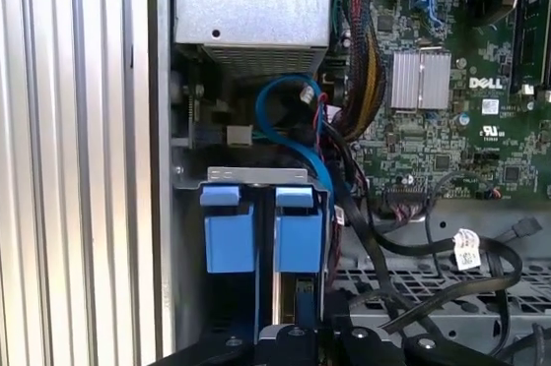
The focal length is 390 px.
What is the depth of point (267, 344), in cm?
11.2
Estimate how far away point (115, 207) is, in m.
0.33
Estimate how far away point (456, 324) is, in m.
0.24
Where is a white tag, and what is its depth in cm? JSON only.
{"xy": [467, 241], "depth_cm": 31.8}
